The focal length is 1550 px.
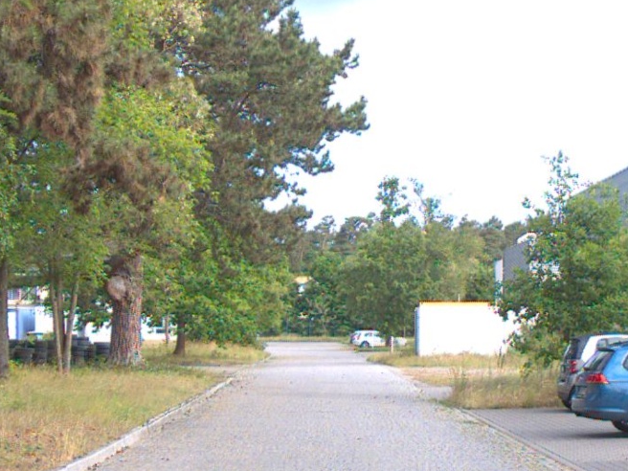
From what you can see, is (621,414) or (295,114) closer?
(621,414)

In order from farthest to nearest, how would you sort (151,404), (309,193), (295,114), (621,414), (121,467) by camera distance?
(309,193) > (295,114) > (151,404) > (621,414) > (121,467)

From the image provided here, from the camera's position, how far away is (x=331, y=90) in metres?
44.2

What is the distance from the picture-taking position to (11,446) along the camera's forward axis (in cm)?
1818

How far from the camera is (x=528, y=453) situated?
2171 cm

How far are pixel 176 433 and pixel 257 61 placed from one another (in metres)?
15.9

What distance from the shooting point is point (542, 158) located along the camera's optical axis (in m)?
36.8

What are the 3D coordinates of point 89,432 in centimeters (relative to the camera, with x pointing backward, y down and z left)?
(-2194, 267, 320)

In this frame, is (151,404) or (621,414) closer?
(621,414)

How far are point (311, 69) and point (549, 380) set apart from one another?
1381cm

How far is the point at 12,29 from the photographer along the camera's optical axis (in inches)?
585

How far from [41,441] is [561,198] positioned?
62.5 ft

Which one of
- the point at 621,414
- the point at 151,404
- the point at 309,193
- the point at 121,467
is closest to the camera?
the point at 121,467

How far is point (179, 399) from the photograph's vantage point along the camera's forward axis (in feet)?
112

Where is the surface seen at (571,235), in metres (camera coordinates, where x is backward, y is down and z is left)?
(-36.05, 0.00, -5.98)

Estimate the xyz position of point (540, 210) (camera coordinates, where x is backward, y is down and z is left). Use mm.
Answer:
(-36982, -574, -5397)

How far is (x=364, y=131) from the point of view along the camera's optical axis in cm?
4940

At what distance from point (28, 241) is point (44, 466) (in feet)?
52.9

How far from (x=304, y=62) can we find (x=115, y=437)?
19348mm

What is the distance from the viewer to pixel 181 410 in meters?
31.8

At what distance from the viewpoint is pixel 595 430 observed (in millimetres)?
26236

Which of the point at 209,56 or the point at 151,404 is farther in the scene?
the point at 209,56

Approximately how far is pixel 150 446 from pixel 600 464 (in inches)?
256
